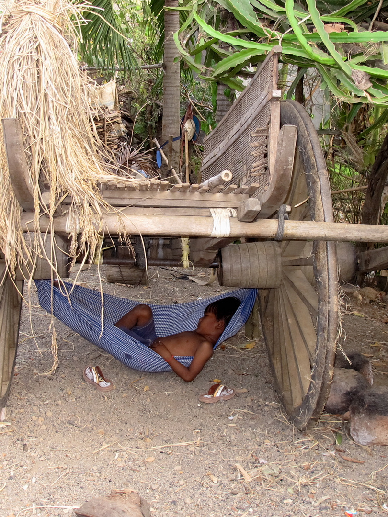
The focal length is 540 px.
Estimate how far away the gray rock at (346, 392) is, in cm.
287.3
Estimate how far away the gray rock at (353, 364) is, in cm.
325.4
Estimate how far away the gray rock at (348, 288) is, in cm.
515.2
